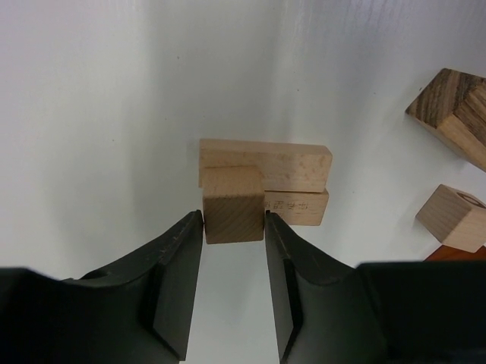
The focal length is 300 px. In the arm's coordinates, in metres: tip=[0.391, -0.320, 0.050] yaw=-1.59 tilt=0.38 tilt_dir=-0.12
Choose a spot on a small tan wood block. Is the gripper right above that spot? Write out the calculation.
Small tan wood block: at (233, 193)
Where the gripper would land: (232, 219)
Offset right in the picture ~ 0.001 m
Offset up in the picture ~ 0.016 m
Picture right, in the arm's axes = (cos(yaw), sin(yaw)) = (cos(-1.59), sin(-1.59)) = (-0.019, -1.000)
Picture up, in the arm's axes = (-sin(yaw), cos(yaw)) = (1.000, -0.019)
Move = offset right * picture right + offset up * picture up = 0.001 * (-0.019, -1.000) + 0.016 * (1.000, -0.019) = (0.016, -0.001) m
Target = tip + move = (0.391, -0.320) + (0.016, -0.001) = (0.407, -0.321) m
Distance to move = sqrt(0.016**2 + (-0.001)**2) = 0.016 m
Lined up (within 0.02 m)? 0.016 < 0.02, so yes
